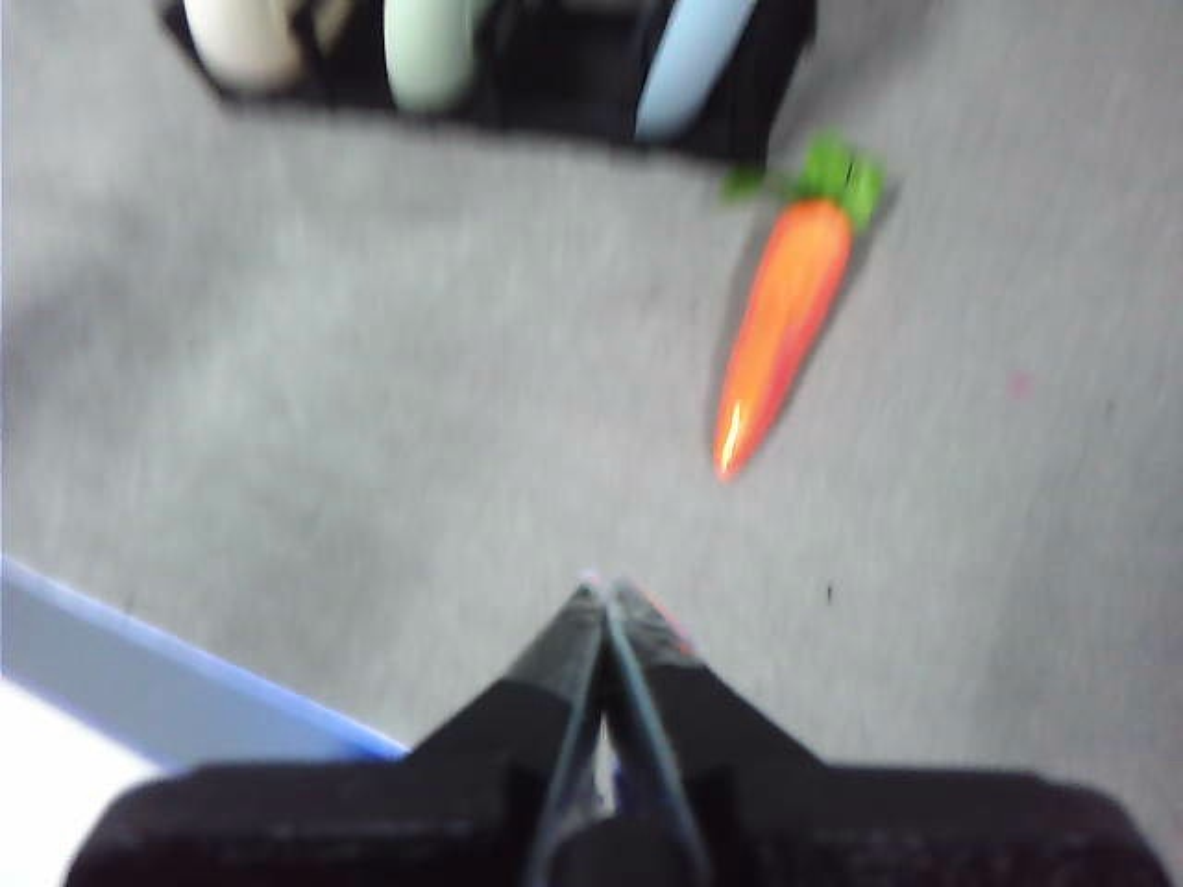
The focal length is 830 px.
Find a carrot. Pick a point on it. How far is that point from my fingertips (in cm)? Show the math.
Where the fingertips would meet: pixel (605, 601), depth ~ 13.4 cm
Carrot: pixel (836, 193), depth ~ 41.4 cm
Ahead = object depth - fingertip depth = 41.4 - 13.4 = 28.0 cm
Right of the fingertips ~ 11.4 cm
Down from the fingertips ~ -14.9 cm
Distance = sqrt(ahead**2 + right**2 + down**2) = sqrt(28.0**2 + 11.4**2 + (-14.9)**2) = 33.7 cm
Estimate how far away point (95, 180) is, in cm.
58.9
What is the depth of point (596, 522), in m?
0.396
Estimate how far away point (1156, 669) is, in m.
0.321
